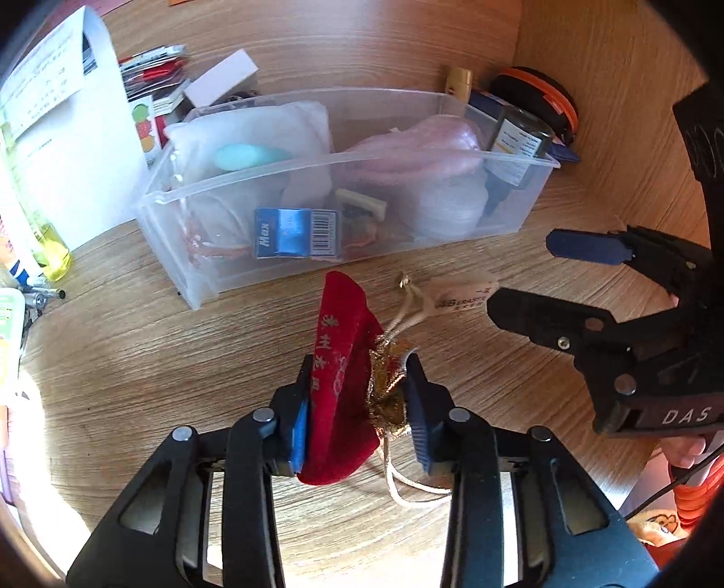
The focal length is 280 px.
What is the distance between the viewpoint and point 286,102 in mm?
197

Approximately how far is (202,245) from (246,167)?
0.046 m

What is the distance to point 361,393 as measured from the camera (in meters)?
0.103

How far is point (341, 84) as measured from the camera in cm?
29.4

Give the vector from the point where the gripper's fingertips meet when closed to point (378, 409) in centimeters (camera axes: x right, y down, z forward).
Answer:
(0.7, 1.1, -2.9)

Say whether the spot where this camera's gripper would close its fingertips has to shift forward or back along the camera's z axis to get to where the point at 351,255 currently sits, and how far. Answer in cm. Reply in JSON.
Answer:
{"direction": "forward", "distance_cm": 3.5}

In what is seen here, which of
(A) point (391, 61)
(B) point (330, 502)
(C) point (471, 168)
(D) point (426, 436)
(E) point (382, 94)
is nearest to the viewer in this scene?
(D) point (426, 436)

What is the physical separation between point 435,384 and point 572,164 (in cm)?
44.1

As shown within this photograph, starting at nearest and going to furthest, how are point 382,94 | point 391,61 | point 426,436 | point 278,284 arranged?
point 426,436
point 278,284
point 382,94
point 391,61

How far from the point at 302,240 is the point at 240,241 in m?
0.033

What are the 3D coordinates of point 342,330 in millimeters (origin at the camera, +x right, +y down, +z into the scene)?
(-7, 13, 100)

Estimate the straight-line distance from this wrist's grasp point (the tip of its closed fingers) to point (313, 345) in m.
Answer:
0.027

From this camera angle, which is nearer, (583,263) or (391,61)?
(583,263)

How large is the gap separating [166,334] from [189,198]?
0.085m

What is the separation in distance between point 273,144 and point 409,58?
310 millimetres

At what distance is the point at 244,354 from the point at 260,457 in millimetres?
81

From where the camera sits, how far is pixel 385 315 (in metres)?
0.151

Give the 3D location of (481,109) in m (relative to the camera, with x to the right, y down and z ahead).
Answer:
(0.172, -0.265, 0.312)

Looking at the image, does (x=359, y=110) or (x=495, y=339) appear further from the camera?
(x=359, y=110)

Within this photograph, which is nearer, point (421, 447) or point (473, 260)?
point (421, 447)

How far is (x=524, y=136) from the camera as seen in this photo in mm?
132

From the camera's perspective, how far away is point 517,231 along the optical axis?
209 mm

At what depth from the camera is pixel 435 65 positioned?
1.000 feet

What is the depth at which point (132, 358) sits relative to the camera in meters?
0.119

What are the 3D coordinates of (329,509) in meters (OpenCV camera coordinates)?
(-0.014, 0.090, 0.089)

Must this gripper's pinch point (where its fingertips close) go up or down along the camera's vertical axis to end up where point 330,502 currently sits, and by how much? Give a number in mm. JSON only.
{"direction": "down", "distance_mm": 52}

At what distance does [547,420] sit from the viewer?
114 mm
